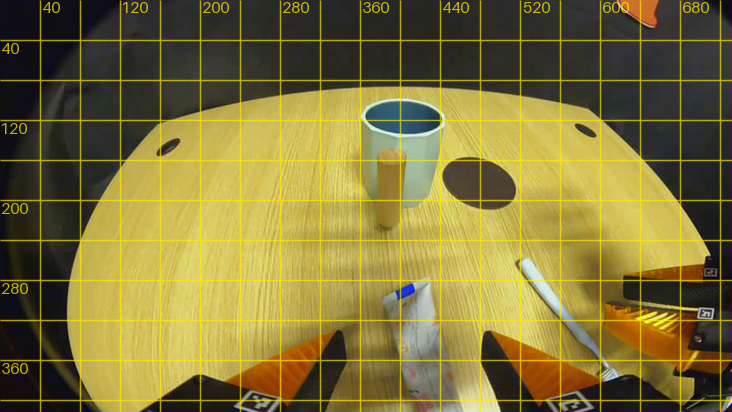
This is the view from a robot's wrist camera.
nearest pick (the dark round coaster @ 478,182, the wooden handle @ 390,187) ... the wooden handle
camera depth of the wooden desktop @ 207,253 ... 24 cm
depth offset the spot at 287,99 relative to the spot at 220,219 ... 19 cm
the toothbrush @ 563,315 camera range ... 17 cm
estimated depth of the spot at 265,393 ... 7 cm
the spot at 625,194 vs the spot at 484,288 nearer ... the spot at 484,288
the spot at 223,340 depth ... 18 cm
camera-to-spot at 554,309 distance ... 17 cm
